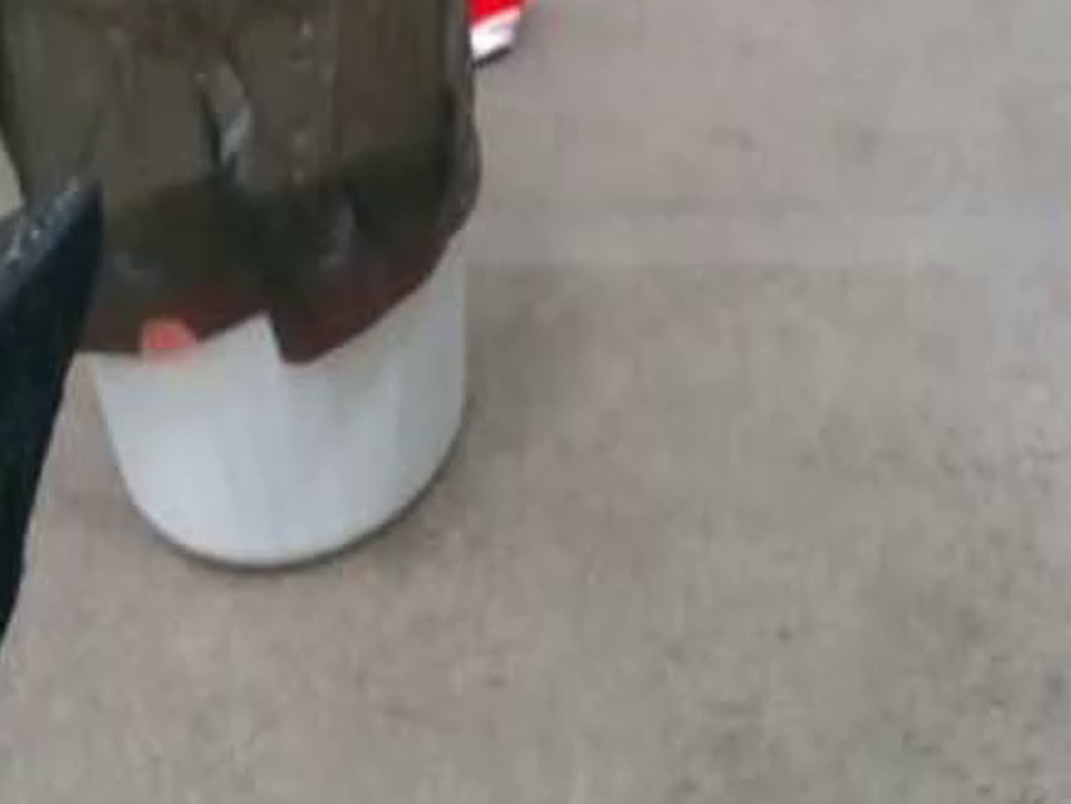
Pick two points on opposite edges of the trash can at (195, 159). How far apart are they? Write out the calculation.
Physical span ≈ 20.4 cm
Opposite edges: (12, 161), (476, 157)
Span in pixels = √((476 − 12)² + (161 − 157)²) = 464 px
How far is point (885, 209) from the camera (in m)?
0.761
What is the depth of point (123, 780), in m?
0.494
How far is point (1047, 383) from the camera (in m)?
0.627
